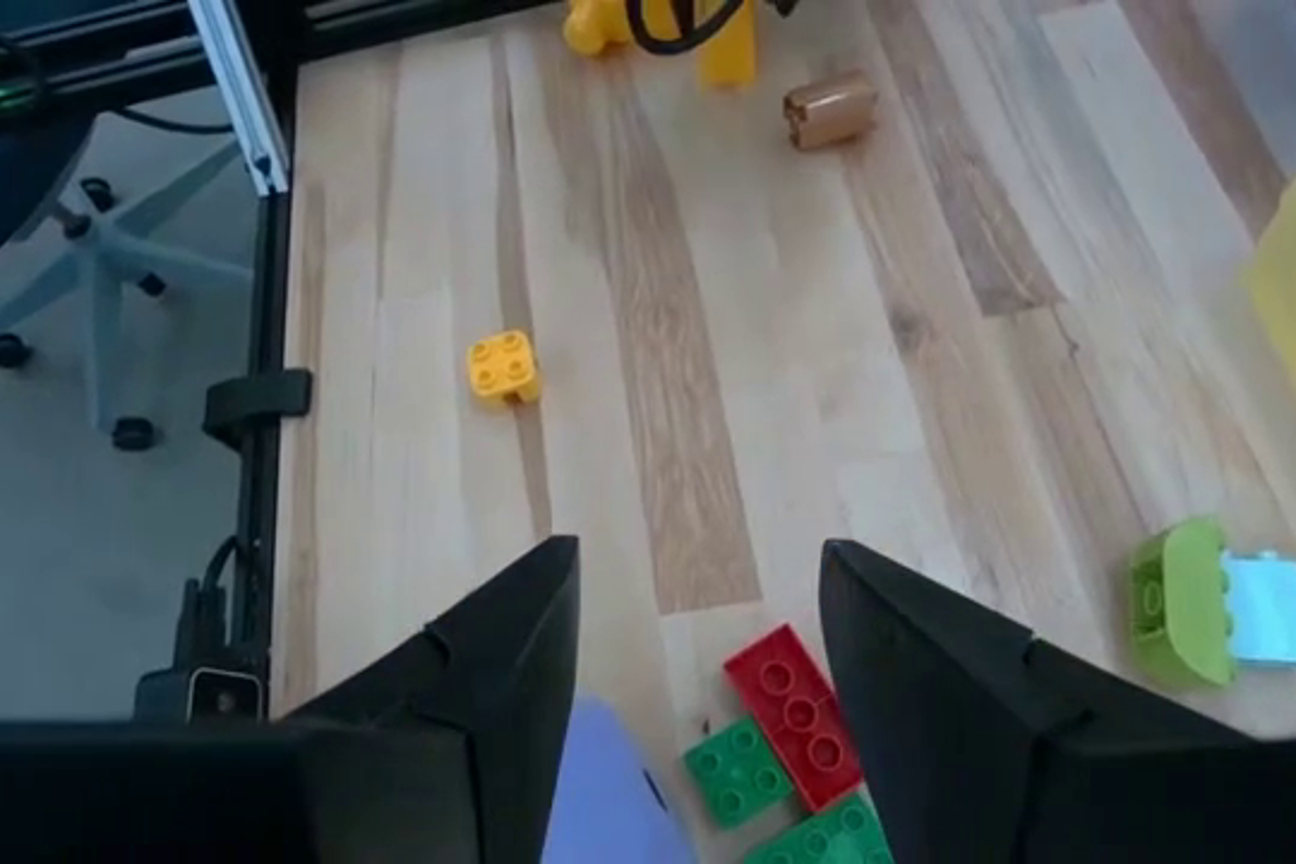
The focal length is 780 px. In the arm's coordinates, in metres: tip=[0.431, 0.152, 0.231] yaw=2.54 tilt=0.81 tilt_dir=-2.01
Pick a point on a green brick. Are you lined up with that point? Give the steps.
Green brick: at (733, 764)
Spot straight below the gripper: (751, 713)
Offset right in the picture ≈ -0.008 m
Offset up in the picture ≈ -0.018 m
Picture right, in the arm's axes = (cos(yaw), sin(yaw)) = (cos(2.54), sin(2.54)) = (-0.824, 0.566)
Picture up, in the arm's axes = (-sin(yaw), cos(yaw)) = (-0.566, -0.824)
Move = offset right × picture right + offset up × picture up = -0.008 × (-0.824, 0.566) + (-0.018) × (-0.566, -0.824) = (0.017, 0.010) m
Target = tip + move = (0.431, 0.152) + (0.017, 0.010) = (0.448, 0.162) m
Length of the move = √(0.017² + 0.010²) = 0.01972 m
Lined up (within 0.02 m)? 0.01972 < 0.02, so yes
